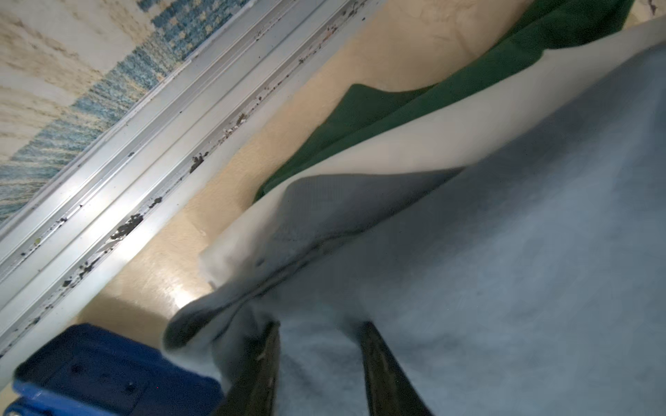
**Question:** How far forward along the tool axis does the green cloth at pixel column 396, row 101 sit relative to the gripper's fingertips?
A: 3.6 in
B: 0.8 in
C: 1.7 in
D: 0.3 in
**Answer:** A

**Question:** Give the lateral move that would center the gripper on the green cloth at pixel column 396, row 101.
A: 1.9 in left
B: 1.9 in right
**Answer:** B

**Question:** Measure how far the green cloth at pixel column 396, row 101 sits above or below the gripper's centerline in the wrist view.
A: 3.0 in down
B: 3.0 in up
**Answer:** B

